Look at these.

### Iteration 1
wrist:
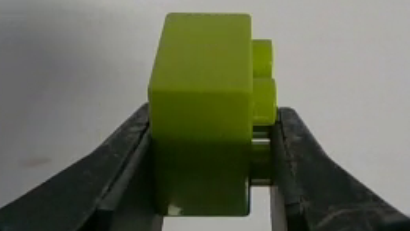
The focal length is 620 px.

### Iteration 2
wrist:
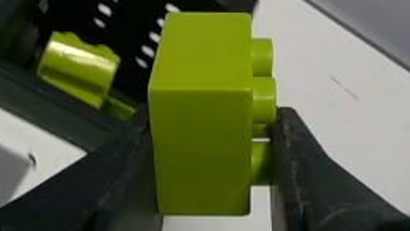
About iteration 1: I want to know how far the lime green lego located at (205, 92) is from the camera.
The depth is 0.114 metres.
